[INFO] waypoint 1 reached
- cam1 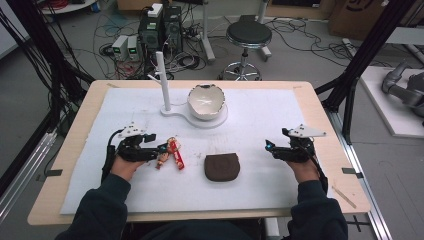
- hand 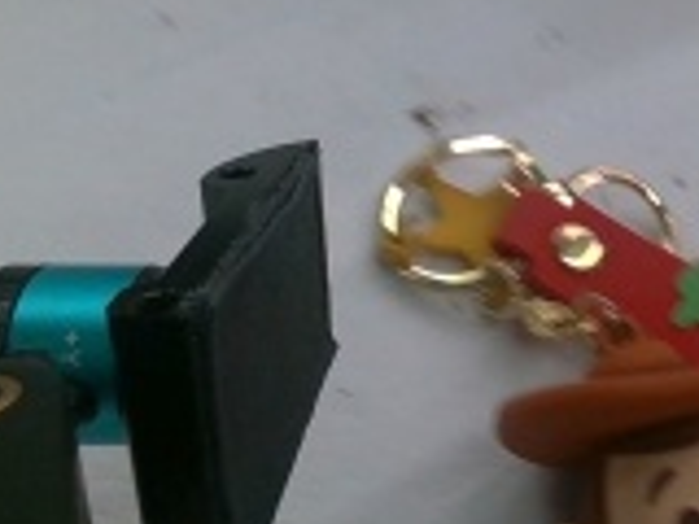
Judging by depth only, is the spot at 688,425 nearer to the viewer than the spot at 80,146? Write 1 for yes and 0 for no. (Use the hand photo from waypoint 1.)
1
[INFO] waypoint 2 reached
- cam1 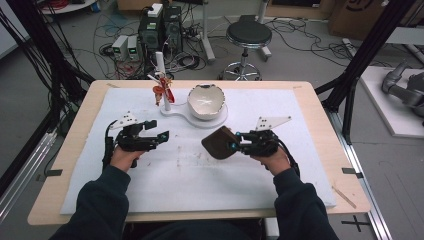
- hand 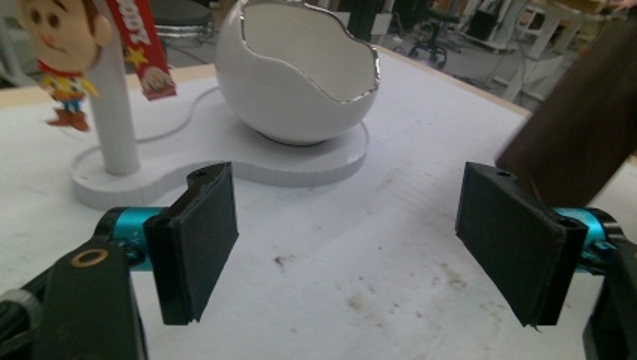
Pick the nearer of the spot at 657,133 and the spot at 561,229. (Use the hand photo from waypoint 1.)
the spot at 561,229
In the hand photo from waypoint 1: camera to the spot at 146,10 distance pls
roughly 20.3 centimeters
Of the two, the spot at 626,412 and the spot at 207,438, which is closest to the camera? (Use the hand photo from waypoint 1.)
the spot at 207,438
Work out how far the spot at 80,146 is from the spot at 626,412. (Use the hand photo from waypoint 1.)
roughly 11.0 centimeters
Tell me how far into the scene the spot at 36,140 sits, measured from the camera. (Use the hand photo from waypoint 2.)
roughly 23.9 centimeters
